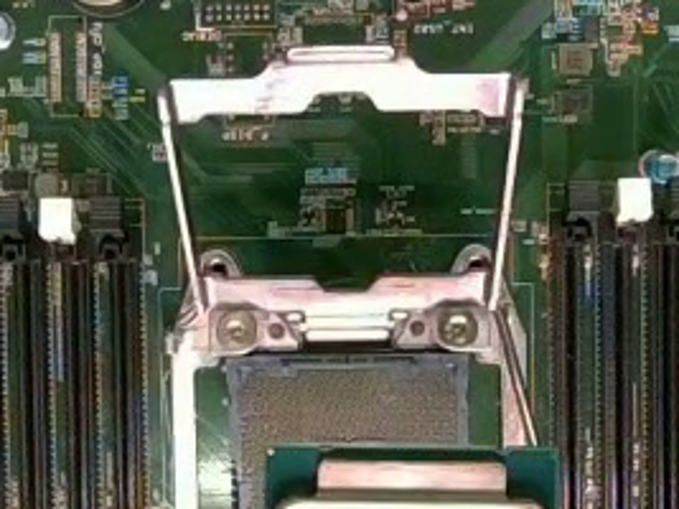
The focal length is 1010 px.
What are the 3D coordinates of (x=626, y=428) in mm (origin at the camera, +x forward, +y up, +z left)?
(217, -37, -62)

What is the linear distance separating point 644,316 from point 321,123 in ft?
0.263

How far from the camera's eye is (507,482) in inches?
6.09

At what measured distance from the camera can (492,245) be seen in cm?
21.4

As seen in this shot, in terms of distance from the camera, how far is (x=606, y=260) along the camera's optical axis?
0.212m

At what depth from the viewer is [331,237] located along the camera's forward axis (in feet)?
0.713

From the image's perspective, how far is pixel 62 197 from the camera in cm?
21.7

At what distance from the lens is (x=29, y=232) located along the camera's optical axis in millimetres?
207

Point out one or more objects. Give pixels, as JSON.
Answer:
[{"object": "socket", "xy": [347, 436]}, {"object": "hinged metal bracket", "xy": [342, 90]}]

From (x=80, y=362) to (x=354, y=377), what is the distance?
0.059 metres

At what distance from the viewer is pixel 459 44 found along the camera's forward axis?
0.703 ft

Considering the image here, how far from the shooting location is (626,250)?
211 millimetres

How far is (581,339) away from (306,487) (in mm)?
86

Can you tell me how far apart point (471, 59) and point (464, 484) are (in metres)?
0.098

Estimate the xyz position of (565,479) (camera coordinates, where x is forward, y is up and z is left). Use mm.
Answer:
(217, -48, -48)
